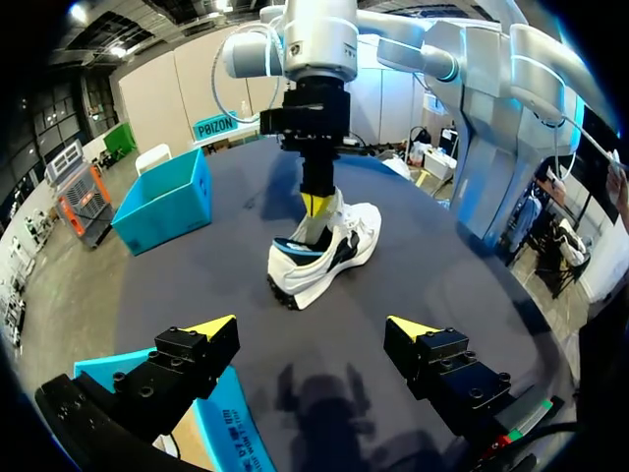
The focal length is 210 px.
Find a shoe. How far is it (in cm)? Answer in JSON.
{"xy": [305, 265], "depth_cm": 31.2}
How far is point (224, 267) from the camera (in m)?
0.435
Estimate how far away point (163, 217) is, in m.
0.463
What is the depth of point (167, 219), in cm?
47.2
